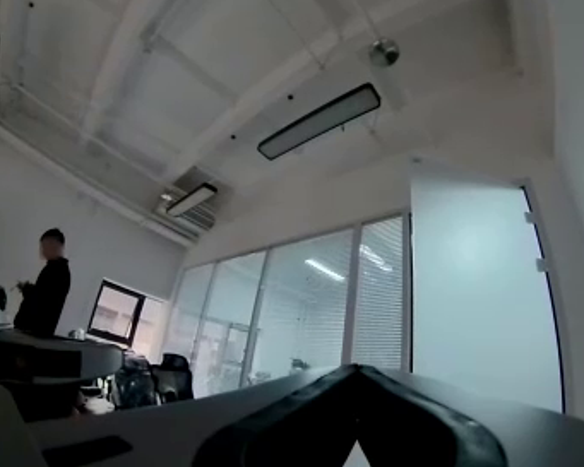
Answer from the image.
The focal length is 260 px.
<question>Camera distance of pixel x=579, y=120, in feet? Digits only.</question>
<answer>2.2</answer>
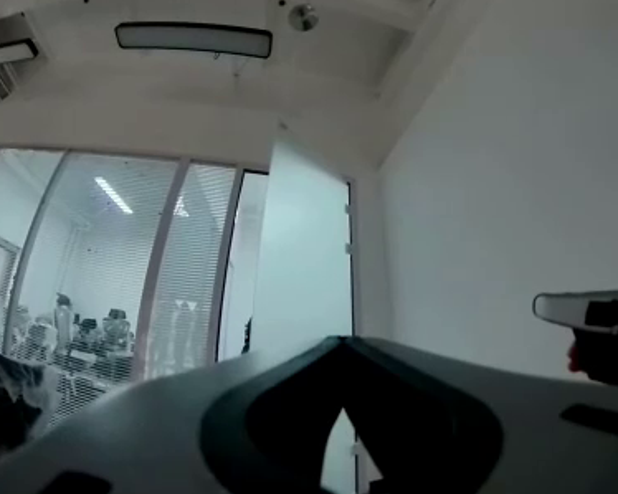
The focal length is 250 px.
<question>Camera distance of pixel x=437, y=213, in feet? Digits only.</question>
<answer>4.0</answer>
